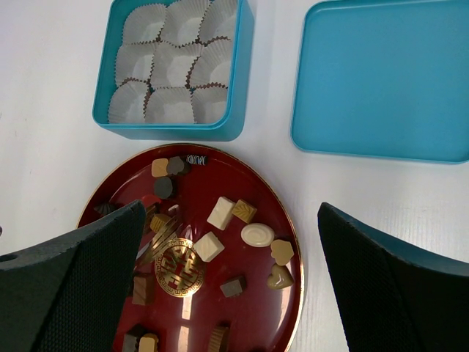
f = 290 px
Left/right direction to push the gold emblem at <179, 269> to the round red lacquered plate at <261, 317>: right.
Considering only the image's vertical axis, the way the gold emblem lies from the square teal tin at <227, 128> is down.
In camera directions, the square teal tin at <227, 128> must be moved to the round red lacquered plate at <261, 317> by 3.7 cm right, 20.7 cm down and 1.0 cm back.
